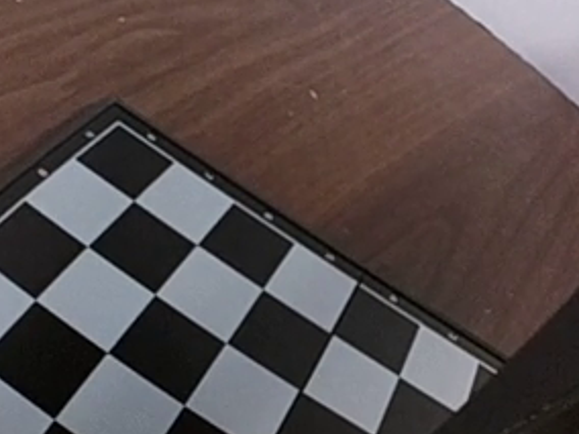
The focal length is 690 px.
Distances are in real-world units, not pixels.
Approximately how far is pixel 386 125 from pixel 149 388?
0.238 metres

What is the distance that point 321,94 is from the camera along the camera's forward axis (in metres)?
0.402

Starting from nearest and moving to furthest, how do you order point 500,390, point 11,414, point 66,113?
point 500,390
point 11,414
point 66,113

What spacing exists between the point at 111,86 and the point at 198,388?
0.173 meters

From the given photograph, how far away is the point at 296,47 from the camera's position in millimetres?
424

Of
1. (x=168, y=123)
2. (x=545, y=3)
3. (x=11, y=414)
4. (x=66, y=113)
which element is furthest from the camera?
(x=545, y=3)

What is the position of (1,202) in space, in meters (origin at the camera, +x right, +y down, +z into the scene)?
(-0.110, -0.006, 0.247)

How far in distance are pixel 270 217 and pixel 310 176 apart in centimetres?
6.0

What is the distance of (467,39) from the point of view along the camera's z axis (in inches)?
21.04

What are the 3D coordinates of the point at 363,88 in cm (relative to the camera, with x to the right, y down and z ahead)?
(4.6, -8.1, 42.4)

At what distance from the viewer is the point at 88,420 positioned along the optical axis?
208 millimetres

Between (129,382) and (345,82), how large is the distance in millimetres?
256

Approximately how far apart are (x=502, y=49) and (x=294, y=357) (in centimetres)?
39.9

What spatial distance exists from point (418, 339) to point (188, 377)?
104mm

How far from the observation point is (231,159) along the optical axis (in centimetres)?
33.6

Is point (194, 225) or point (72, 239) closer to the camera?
point (72, 239)

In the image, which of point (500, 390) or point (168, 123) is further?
point (168, 123)

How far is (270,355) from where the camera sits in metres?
0.251

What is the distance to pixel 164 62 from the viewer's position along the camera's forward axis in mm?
365

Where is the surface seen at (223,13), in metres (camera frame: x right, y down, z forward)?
(-0.043, -0.128, 0.419)

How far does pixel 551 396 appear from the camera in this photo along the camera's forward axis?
0.112 meters

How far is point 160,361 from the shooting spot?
232 millimetres

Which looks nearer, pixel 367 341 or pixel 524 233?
pixel 367 341
